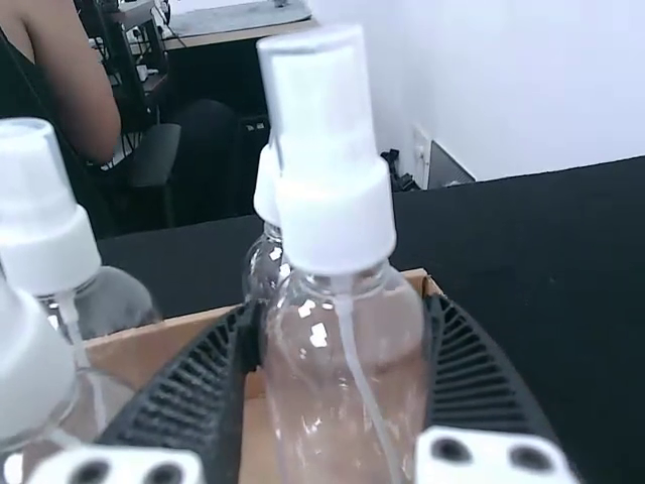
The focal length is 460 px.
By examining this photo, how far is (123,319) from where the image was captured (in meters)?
0.13

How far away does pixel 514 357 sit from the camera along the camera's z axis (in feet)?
0.71

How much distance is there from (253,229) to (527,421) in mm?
267

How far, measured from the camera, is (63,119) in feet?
2.12

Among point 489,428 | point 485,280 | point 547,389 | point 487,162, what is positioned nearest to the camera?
point 489,428

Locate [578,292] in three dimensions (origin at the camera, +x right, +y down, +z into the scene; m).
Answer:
(0.139, 0.030, 0.244)

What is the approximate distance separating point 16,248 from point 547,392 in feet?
0.67

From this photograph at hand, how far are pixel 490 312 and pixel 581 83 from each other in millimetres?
622

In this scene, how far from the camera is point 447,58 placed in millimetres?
1140

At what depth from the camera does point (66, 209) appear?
0.11m

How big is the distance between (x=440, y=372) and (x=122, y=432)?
6.3 cm

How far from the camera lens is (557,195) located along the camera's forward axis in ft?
1.04

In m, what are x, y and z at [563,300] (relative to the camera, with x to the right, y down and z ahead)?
(0.129, 0.034, 0.240)

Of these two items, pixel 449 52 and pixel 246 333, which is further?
pixel 449 52

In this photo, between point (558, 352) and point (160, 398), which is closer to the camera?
point (160, 398)

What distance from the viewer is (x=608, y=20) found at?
24.40 inches

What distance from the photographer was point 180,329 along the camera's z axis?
0.628 feet
